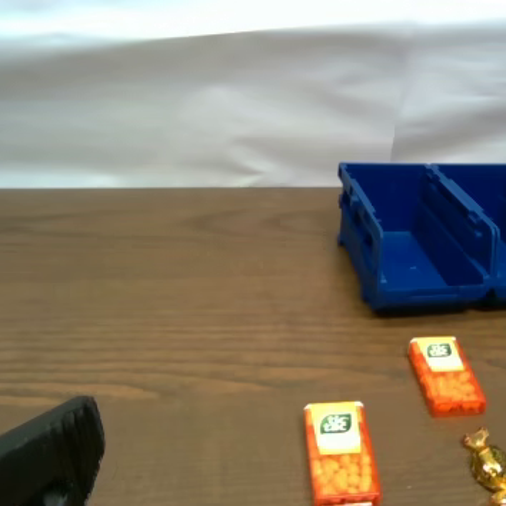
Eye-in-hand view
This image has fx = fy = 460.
Would the orange box at (340, 450) appear on the right or left if this photo were shown mirrored?
=> left
Would taping a card over the left half of the image leave the gold candy at (492, 463) mostly uncovered?
=> yes
Between the blue tray at (463, 235) and the image centre, which has the larger pixel x-coordinate, the centre or the object?
=> the object
